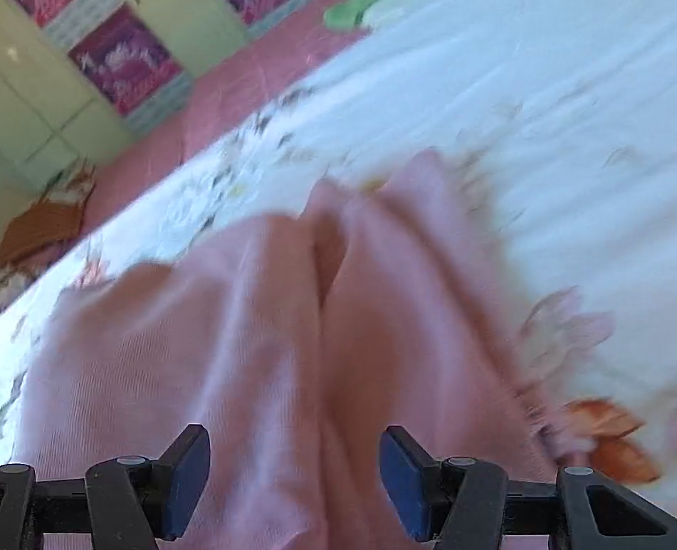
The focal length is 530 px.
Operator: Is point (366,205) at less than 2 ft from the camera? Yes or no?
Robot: yes
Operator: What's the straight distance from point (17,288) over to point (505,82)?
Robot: 5.1 ft
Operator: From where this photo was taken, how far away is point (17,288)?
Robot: 4.7 ft
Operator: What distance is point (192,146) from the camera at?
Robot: 4.7 ft
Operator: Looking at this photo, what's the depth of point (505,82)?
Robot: 1.1 ft
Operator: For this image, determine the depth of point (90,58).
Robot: 7.3 ft
